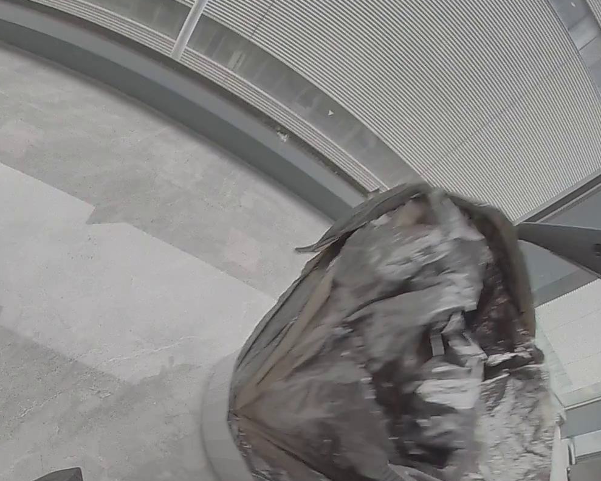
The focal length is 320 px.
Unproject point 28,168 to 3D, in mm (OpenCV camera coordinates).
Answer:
(-293, -99, 276)

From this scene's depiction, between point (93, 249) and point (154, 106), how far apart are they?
0.927ft

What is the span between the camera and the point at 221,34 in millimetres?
458

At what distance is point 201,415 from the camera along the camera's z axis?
25.8 centimetres

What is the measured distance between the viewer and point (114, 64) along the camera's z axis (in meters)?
0.409

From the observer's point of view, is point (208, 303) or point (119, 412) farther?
point (208, 303)

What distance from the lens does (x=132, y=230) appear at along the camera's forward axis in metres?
0.320

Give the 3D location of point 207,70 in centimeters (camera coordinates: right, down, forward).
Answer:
(-13.9, -28.8, 49.5)

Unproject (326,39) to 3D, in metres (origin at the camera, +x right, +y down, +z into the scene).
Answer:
(0.050, -0.305, 0.464)

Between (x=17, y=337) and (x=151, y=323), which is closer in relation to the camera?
(x=17, y=337)

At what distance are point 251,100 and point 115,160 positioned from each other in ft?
0.871

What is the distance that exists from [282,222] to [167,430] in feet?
1.157

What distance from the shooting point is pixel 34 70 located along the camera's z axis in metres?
0.355

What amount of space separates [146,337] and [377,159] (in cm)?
50.3

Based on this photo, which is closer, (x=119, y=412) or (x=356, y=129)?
(x=119, y=412)

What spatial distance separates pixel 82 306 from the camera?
0.240 meters

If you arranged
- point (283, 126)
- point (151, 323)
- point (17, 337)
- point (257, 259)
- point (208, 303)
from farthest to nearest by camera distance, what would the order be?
point (283, 126)
point (257, 259)
point (208, 303)
point (151, 323)
point (17, 337)

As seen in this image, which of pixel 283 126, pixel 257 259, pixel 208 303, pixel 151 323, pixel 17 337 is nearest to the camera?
pixel 17 337

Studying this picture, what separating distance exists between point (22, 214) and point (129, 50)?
0.353 metres

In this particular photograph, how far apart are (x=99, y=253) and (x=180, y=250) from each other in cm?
9.2

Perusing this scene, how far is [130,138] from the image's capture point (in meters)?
0.394

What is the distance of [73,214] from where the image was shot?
0.284 m

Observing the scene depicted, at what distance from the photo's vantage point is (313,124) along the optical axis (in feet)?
1.843
